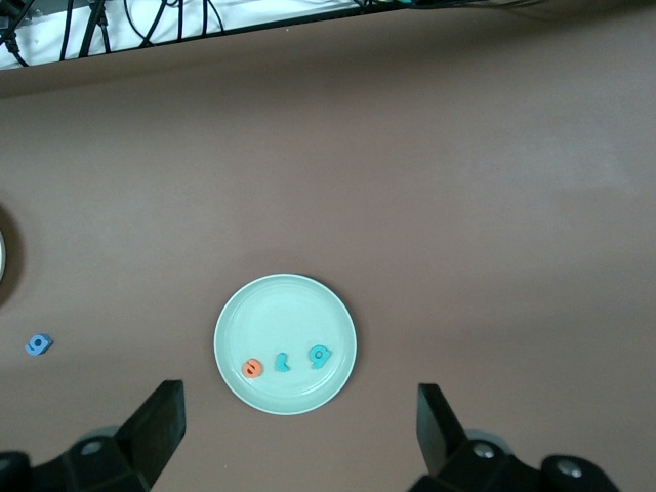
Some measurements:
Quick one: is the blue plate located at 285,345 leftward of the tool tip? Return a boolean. true
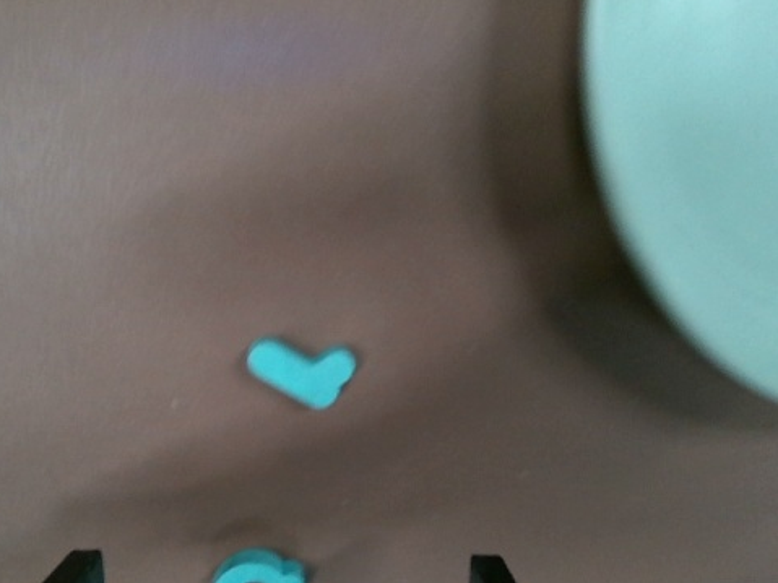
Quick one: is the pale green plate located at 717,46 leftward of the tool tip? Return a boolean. false
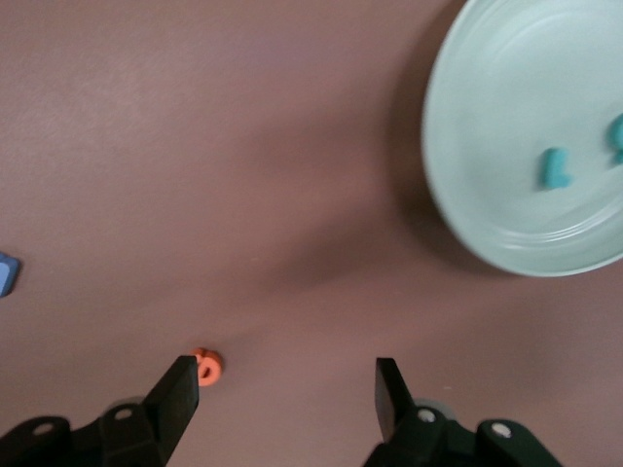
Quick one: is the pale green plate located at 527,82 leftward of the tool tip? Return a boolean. false
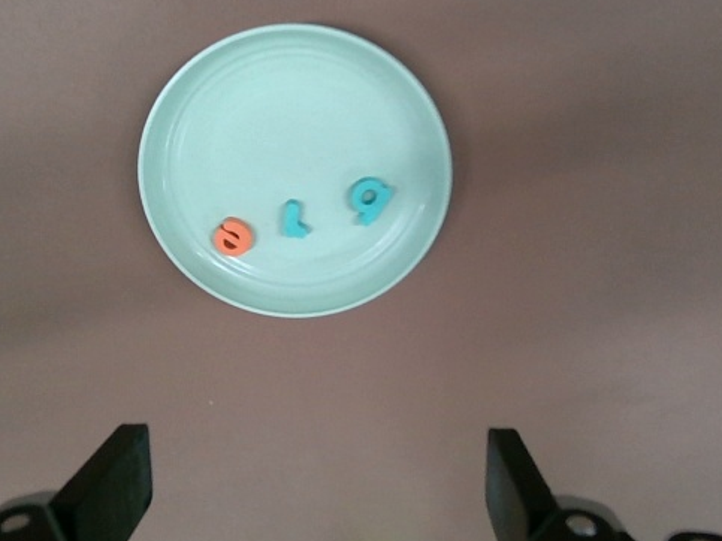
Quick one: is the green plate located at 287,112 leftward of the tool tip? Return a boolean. true
